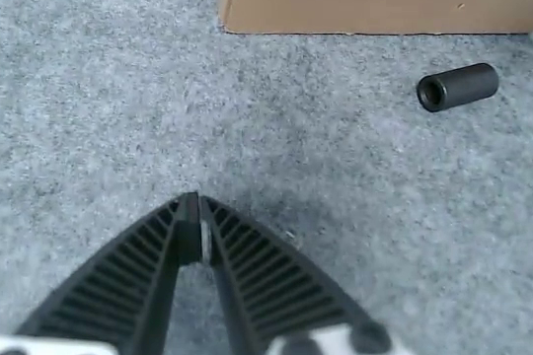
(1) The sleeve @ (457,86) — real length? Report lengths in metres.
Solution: Roughly 0.041 m
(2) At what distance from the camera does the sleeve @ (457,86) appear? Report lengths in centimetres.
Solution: Roughly 21.5 cm
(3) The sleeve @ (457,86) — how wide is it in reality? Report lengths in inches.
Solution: Roughly 0.7 in
